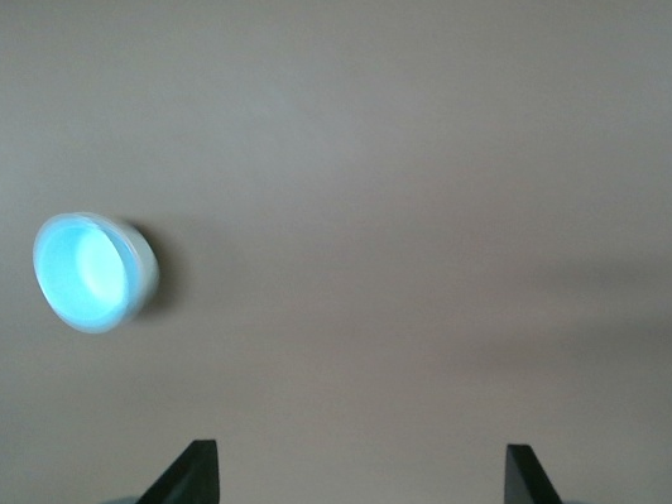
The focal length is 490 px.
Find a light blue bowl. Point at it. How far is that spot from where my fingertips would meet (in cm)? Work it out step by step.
Where the fingertips would meet: pixel (366, 452), depth ≈ 16.4 cm
Light blue bowl: pixel (94, 260), depth ≈ 58.4 cm
Forward = object depth − fingertip depth = 58.4 − 16.4 = 42.0 cm
Right of the fingertips ≈ -35.6 cm
Down from the fingertips ≈ -7.7 cm
Straight-line distance = √(forward² + right² + down²) = √(42.0² + (-35.6)² + (-7.7)²) = 55.6 cm
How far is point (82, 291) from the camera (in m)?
0.584
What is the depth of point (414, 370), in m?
0.566
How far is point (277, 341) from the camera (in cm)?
58.1
